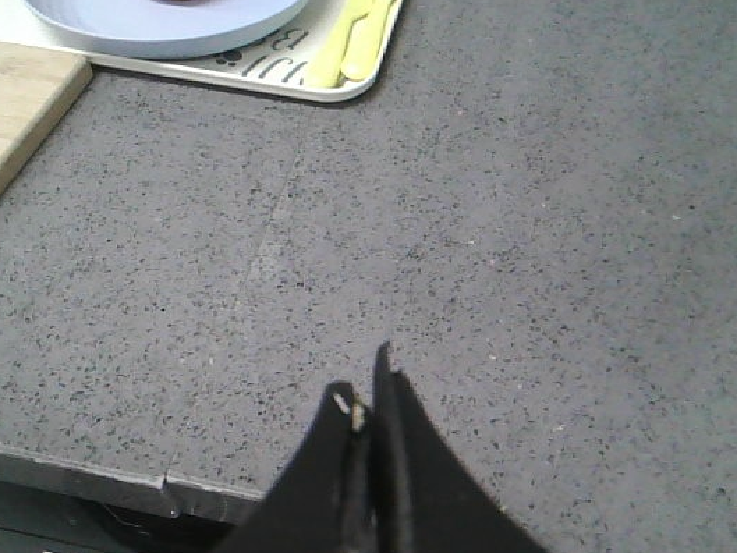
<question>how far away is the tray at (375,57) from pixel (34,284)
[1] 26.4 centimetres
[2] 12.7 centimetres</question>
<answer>1</answer>
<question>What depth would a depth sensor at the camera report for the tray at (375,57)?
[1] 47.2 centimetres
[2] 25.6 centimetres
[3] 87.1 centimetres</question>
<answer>1</answer>
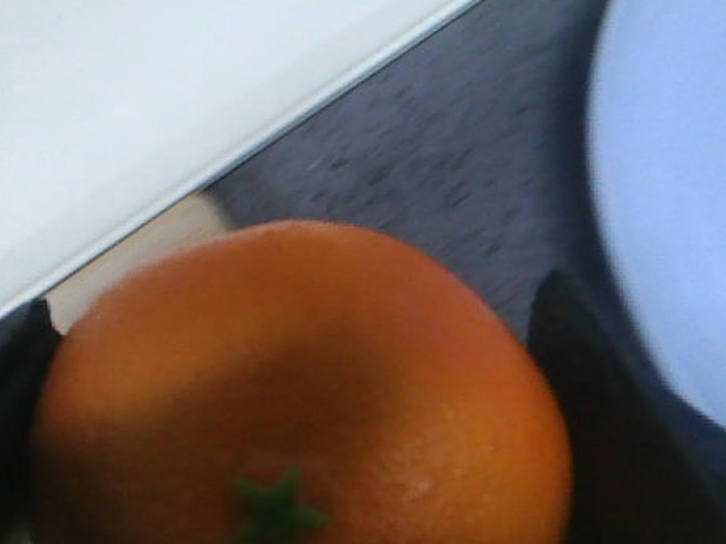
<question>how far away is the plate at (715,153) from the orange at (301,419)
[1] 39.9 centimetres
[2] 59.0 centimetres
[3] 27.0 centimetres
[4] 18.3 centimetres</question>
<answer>4</answer>
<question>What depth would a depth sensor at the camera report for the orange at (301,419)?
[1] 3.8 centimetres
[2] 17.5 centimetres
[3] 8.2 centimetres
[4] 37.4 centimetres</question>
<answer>3</answer>
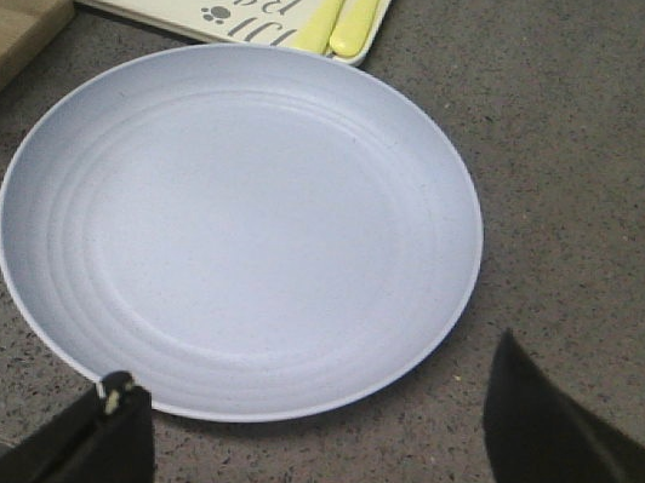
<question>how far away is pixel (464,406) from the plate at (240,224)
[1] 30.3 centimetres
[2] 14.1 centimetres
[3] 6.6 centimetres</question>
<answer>2</answer>
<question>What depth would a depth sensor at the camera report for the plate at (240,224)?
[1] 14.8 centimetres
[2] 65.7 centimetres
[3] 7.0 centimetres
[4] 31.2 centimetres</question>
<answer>4</answer>
